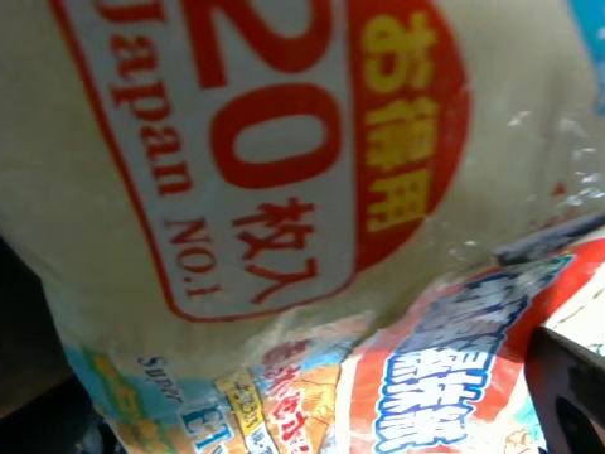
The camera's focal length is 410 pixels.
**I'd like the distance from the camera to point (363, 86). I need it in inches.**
roughly 2.0 in

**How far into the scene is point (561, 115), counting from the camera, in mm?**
roughly 58 mm

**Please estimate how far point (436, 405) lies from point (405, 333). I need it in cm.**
roughly 2.9 cm

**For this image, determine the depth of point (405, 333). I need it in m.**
roughly 0.076 m

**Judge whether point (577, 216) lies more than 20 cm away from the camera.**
no

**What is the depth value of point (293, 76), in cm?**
roughly 4.8 cm

